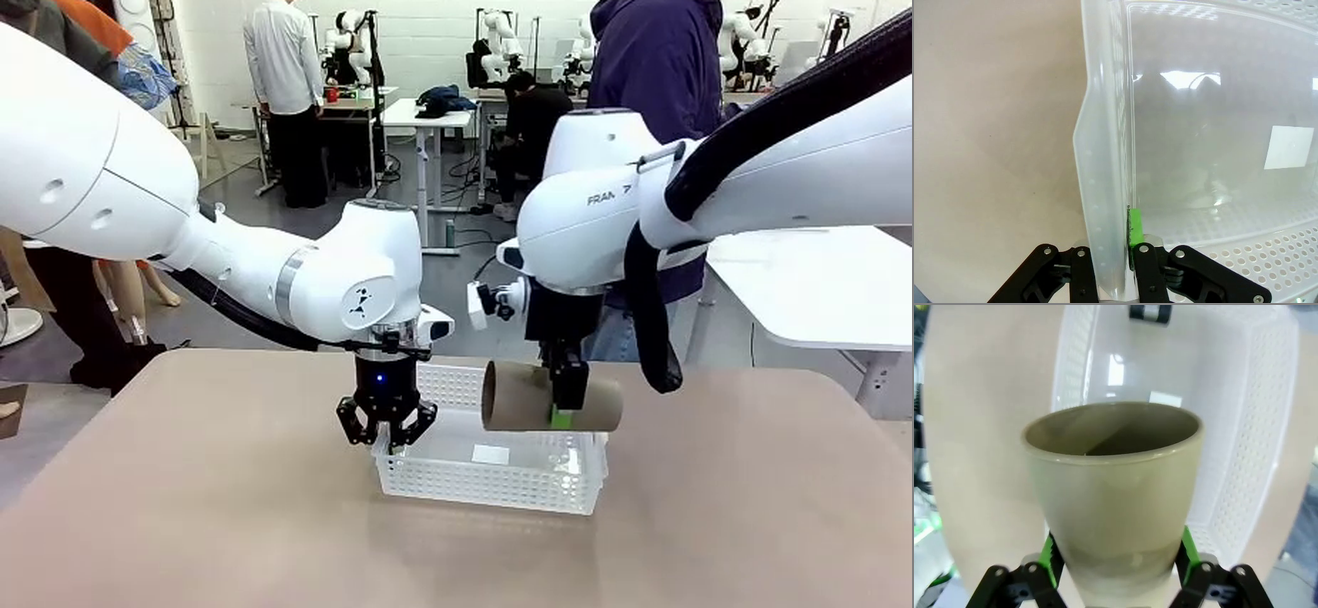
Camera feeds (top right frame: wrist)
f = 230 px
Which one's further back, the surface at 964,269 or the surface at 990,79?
The surface at 964,269
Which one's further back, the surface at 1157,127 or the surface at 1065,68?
The surface at 1157,127
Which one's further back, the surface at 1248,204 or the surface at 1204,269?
The surface at 1248,204
